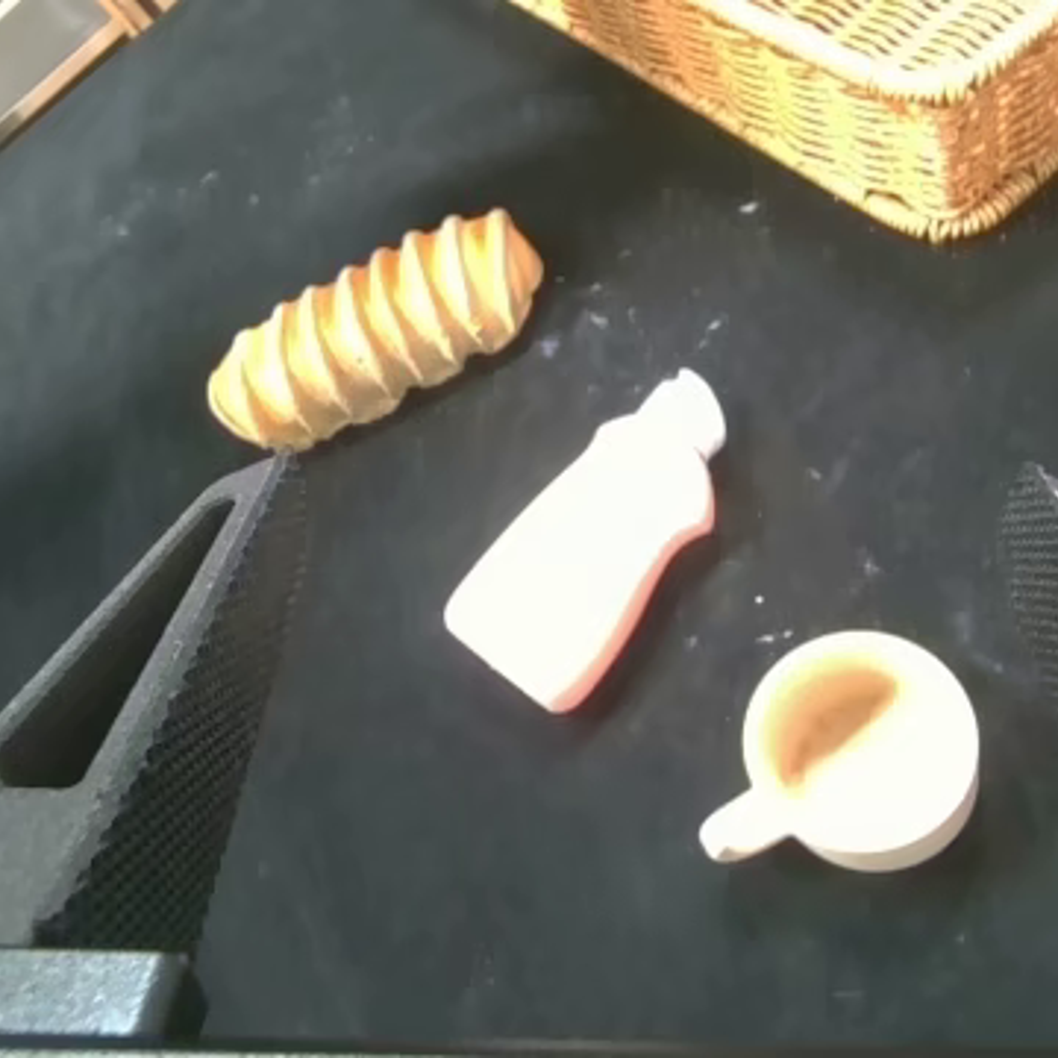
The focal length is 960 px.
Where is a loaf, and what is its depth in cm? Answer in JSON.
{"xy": [377, 318], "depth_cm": 37.2}
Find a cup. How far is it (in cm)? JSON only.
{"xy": [859, 753], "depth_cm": 26.7}
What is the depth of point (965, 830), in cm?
24.9
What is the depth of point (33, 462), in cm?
47.2
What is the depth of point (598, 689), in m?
0.306
